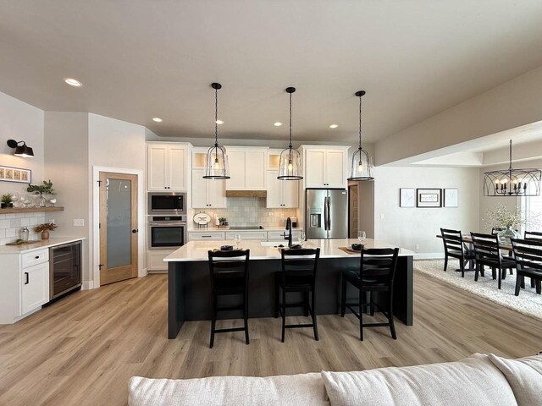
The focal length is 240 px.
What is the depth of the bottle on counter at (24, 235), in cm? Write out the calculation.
Opposite edges: (24, 225), (24, 242)
True size ≈ 25.2 cm
Size in the image = 242 - 225 = 17 px
Depth = focal length * true size / size in the image = 240 * 25.2 / 17 = 355.8 cm
